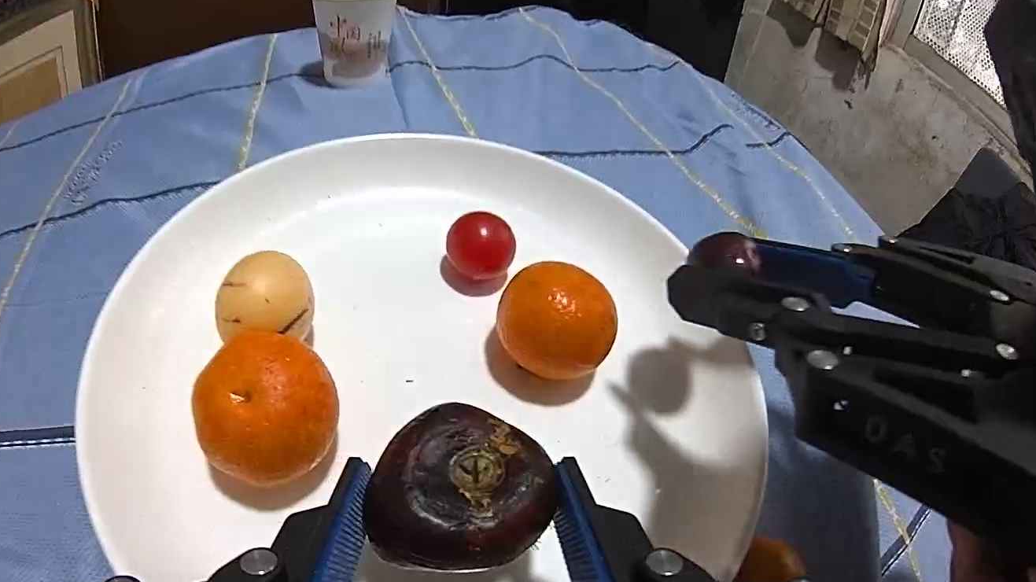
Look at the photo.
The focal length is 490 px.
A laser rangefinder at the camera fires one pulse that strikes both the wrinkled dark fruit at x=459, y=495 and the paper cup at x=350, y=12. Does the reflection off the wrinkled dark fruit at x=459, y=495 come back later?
no
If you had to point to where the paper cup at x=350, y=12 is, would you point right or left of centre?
left
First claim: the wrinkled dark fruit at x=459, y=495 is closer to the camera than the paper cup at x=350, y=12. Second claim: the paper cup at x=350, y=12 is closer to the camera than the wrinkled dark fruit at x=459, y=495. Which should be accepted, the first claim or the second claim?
the first claim
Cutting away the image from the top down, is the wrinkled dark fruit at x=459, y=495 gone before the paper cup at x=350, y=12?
no
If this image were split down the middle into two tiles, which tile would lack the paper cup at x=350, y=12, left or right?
right
